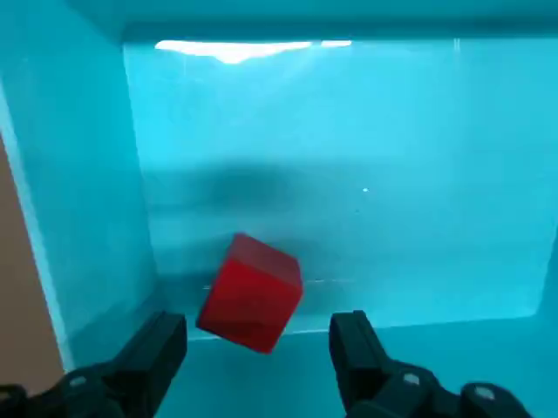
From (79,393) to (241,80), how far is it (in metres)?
0.178

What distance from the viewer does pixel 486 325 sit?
268 mm

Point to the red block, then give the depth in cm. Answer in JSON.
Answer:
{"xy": [251, 292], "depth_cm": 18.6}

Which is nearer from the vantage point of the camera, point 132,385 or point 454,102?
point 132,385

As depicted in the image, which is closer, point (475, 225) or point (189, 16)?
point (189, 16)

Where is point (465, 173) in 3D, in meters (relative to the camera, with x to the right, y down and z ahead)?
(0.129, -0.027, 0.236)

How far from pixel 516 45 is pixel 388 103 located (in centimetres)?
8.9

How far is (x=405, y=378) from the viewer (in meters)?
0.092

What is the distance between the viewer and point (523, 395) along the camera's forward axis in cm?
21.0

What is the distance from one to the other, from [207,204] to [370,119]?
0.397ft

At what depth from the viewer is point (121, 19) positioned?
0.175 metres

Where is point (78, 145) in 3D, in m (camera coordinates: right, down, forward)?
(-0.090, -0.030, 0.149)

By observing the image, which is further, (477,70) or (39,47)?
(477,70)

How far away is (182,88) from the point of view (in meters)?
0.205

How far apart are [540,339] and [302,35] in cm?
27.8

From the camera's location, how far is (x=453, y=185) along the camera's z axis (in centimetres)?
23.7

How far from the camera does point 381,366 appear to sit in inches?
3.98

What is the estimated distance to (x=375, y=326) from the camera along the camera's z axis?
10.46 inches
